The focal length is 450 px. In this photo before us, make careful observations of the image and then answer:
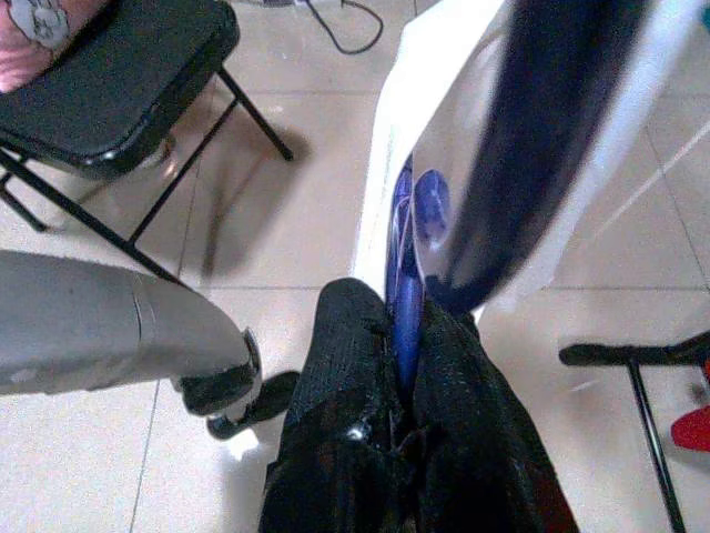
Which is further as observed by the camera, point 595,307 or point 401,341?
point 595,307

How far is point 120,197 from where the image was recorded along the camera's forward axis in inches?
38.98

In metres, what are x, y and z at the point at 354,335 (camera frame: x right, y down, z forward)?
(-0.001, 0.012, 0.071)

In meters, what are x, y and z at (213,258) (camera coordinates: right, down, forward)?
(-0.298, -0.009, 0.911)

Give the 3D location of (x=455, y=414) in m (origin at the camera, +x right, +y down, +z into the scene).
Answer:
(0.013, 0.021, 0.061)

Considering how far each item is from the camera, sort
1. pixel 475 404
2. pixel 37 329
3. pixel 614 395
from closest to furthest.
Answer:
1. pixel 475 404
2. pixel 37 329
3. pixel 614 395

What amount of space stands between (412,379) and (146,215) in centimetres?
96.2

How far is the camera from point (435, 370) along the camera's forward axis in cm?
6.8

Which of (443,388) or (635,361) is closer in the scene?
(443,388)

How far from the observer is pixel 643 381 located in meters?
0.80

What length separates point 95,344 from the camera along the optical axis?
1.008 feet

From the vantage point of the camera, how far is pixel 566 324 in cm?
84.5

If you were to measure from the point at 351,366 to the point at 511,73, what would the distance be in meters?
0.11

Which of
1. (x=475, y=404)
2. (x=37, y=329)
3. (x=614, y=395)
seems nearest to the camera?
(x=475, y=404)

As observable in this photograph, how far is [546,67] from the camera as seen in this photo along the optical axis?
129 millimetres

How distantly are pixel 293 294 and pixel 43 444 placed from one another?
0.52 m

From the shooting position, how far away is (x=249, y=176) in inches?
39.10

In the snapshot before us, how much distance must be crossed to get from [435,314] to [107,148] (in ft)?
2.17

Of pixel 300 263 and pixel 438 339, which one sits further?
pixel 300 263

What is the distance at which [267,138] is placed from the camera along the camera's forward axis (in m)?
1.04

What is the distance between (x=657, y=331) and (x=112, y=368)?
913 mm

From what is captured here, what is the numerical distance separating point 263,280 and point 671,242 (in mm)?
852

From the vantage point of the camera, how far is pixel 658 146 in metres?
1.04
